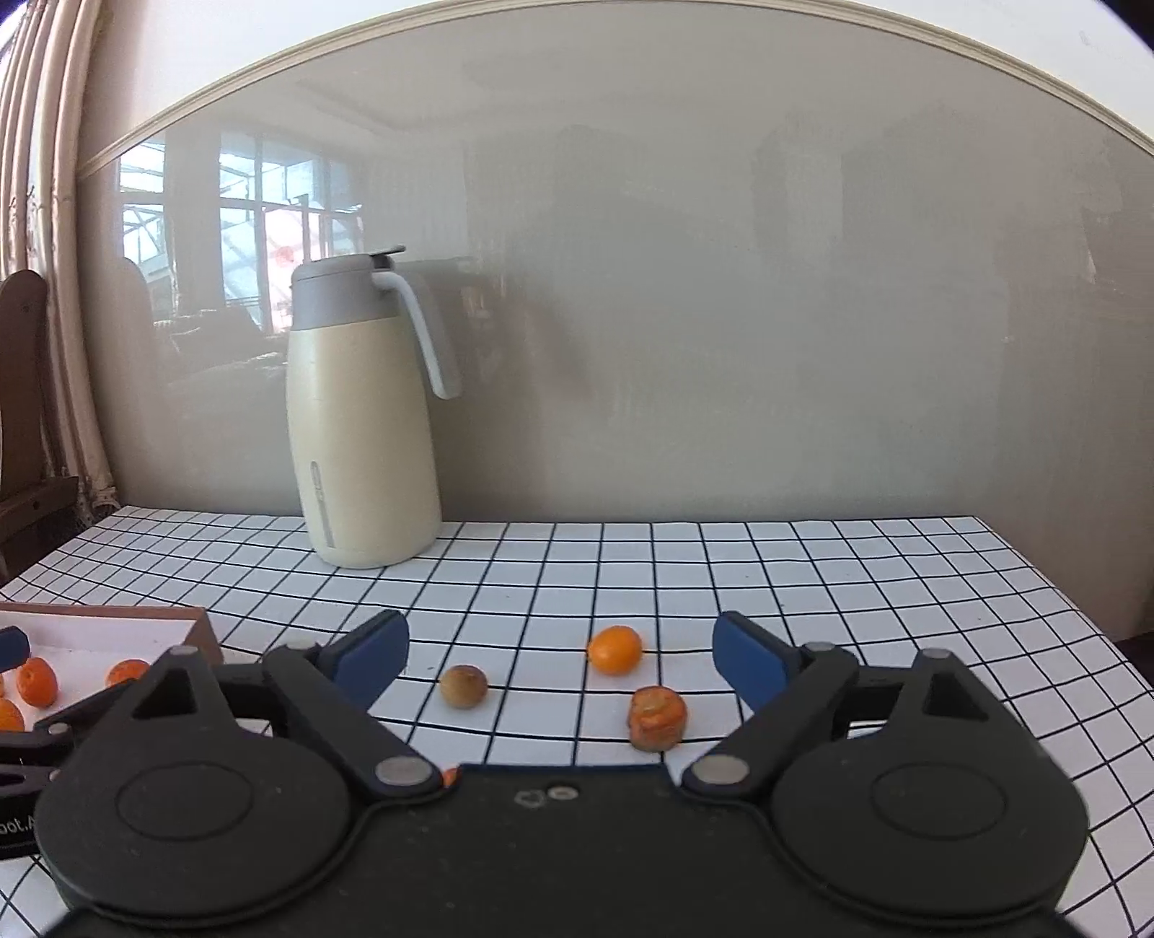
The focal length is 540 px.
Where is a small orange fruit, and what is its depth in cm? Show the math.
Position in the image: (614, 649)
Edges: (587, 650), (642, 650)
Size in the image = 642 - 587 = 55 px
Physical size ~ 3.4 cm
Depth = focal length * physical size / size in the image = 540 * 3.4 / 55 = 33.4 cm
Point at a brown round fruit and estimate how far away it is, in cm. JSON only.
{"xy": [462, 685], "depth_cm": 29.3}
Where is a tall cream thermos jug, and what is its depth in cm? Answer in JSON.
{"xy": [358, 418], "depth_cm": 41.6}
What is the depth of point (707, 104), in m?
0.402
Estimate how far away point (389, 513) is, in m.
0.448
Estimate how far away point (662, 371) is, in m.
0.502
